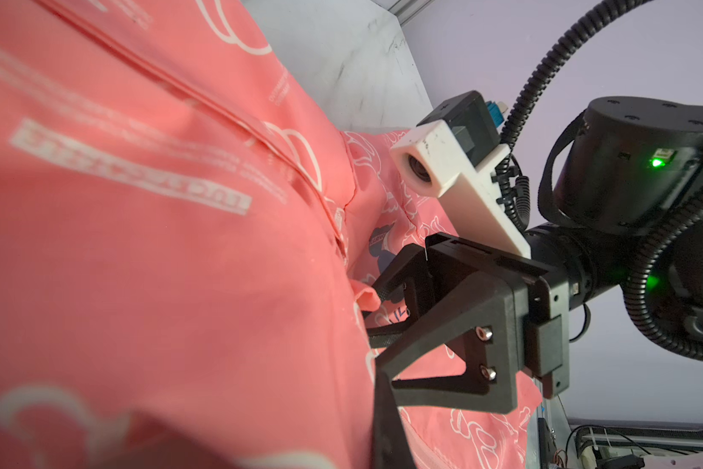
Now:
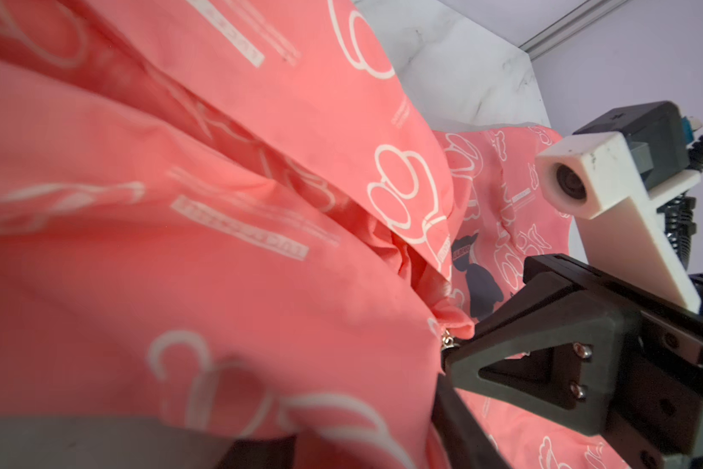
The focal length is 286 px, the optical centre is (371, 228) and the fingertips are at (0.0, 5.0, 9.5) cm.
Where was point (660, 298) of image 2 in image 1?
[508, 253]
